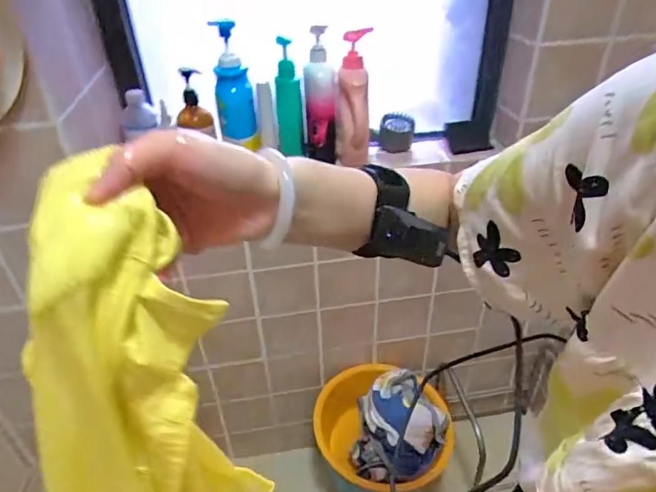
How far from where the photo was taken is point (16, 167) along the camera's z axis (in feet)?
2.17

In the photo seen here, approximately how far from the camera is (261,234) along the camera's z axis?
0.985ft

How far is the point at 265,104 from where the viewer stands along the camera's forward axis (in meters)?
0.93

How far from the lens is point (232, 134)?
962 millimetres

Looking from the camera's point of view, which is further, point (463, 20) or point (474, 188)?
point (463, 20)

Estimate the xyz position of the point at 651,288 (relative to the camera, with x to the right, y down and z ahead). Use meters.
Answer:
(0.165, 0.022, 0.241)

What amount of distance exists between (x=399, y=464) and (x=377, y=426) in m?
0.10

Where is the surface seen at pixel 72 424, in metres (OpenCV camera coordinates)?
(-0.148, 0.103, 0.272)

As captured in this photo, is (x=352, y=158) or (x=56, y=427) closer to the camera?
(x=56, y=427)

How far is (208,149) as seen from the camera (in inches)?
10.56

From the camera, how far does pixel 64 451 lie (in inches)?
10.96

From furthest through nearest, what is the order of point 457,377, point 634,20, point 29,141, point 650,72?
point 457,377 → point 634,20 → point 29,141 → point 650,72

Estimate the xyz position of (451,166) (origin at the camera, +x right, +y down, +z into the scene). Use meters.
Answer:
(0.273, -0.176, 1.044)

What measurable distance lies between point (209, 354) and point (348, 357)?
37.8 cm

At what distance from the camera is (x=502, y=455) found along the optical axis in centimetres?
152.1

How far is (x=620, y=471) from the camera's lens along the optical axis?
253 millimetres

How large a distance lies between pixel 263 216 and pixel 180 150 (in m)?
0.06

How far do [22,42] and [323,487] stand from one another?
1.49m

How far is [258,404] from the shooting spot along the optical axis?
1.36 meters

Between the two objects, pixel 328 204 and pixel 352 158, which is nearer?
pixel 328 204

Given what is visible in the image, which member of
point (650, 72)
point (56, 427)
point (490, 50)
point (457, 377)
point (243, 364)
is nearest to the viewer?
point (650, 72)

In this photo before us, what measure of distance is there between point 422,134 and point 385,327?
518 millimetres

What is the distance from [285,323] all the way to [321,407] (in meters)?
0.28
